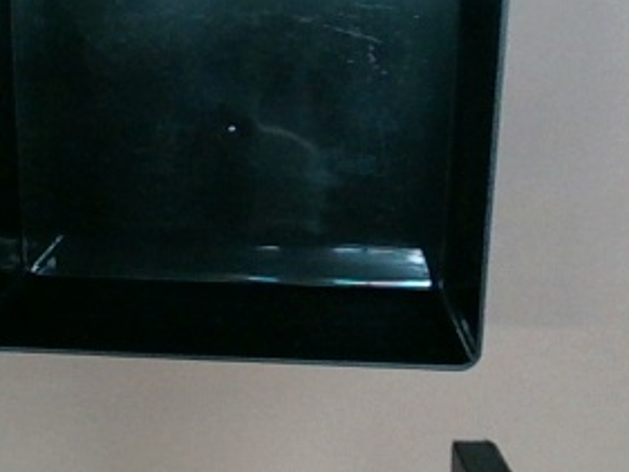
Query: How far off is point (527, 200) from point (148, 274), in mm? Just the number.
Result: 269
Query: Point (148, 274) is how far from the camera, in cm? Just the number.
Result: 62.0
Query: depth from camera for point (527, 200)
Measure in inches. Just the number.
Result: 23.9
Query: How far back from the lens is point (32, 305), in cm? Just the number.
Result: 57.3
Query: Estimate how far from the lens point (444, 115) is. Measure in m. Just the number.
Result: 0.582
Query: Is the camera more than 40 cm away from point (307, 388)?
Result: Yes.
